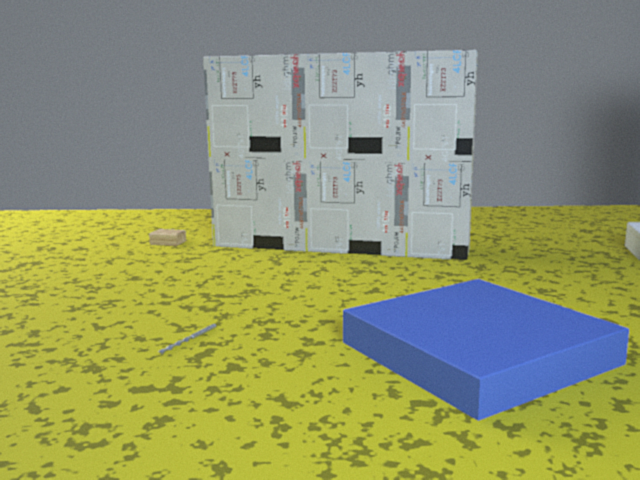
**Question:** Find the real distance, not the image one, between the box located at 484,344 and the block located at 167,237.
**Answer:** Estimated: 43.8 centimetres.

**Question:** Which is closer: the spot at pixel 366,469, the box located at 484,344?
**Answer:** Closer: the spot at pixel 366,469

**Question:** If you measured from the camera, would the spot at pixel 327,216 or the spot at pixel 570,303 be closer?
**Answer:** The spot at pixel 570,303 is nearer.

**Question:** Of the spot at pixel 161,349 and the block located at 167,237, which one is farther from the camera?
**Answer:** Looks like the block located at 167,237.

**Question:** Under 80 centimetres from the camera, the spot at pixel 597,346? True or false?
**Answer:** true

